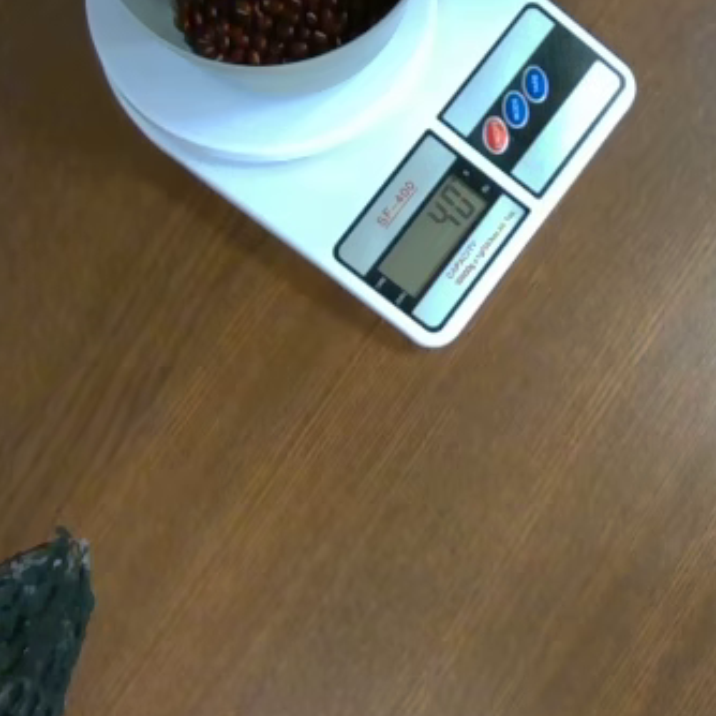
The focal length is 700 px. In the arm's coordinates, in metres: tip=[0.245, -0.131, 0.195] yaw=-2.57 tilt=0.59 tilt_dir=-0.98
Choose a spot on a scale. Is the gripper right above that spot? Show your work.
Scale: at (404, 170)
Where the gripper would land: (430, 483)
Gap right in the picture ≈ -0.012 m
Gap up in the picture ≈ 0.130 m
Picture right, in the arm's axes = (cos(yaw), sin(yaw)) = (cos(-2.57), sin(-2.57)) = (-0.841, -0.541)
Picture up, in the arm's axes = (-sin(yaw), cos(yaw)) = (0.541, -0.841)
Move = gap right × picture right + gap up × picture up = -0.012 × (-0.841, -0.541) + 0.130 × (0.541, -0.841) = (0.080, -0.103) m
Goal = tip + move = (0.245, -0.131) + (0.080, -0.103) = (0.325, -0.234) m
Distance to move = √(0.080² + (-0.103)²) = 0.130 m
Lined up (within 0.02 m)? 0.130 ≥ 0.02, so no
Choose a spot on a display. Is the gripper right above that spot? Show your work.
Display: at (440, 224)
Where the gripper would land: (430, 483)
Gap right in the picture ≈ 0.003 m
Gap up in the picture ≈ 0.109 m
Picture right, in the arm's axes = (cos(yaw), sin(yaw)) = (cos(-2.57), sin(-2.57)) = (-0.841, -0.541)
Picture up, in the arm's axes = (-sin(yaw), cos(yaw)) = (0.541, -0.841)
Move = gap right × picture right + gap up × picture up = 0.003 × (-0.841, -0.541) + 0.109 × (0.541, -0.841) = (0.056, -0.093) m
Goal = tip + move = (0.245, -0.131) + (0.056, -0.093) = (0.301, -0.224) m
Distance to move = √(0.056² + (-0.093)²) = 0.109 m
Lined up (within 0.02 m)? 0.109 ≥ 0.02, so no
